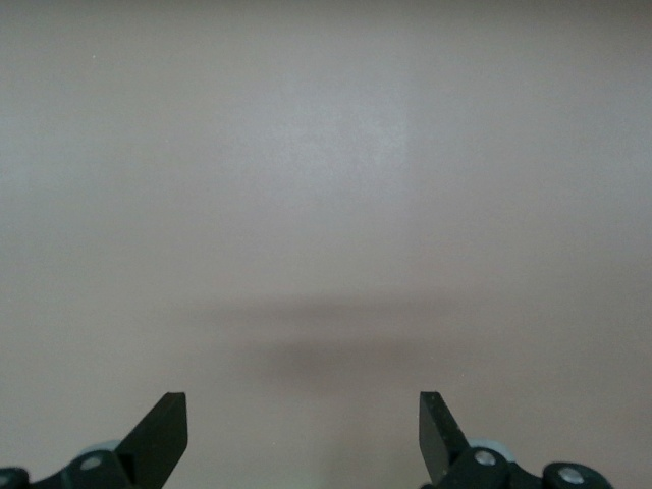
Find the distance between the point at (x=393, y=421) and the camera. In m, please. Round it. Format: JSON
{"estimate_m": 0.67}
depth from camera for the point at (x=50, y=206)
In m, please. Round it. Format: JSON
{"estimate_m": 0.64}
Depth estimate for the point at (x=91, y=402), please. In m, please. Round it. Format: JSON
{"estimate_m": 0.68}
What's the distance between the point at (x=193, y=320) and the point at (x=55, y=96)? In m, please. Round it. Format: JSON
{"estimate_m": 0.42}
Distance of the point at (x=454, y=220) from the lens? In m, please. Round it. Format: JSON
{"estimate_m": 0.63}
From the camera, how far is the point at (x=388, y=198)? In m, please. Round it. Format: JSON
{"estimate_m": 0.63}
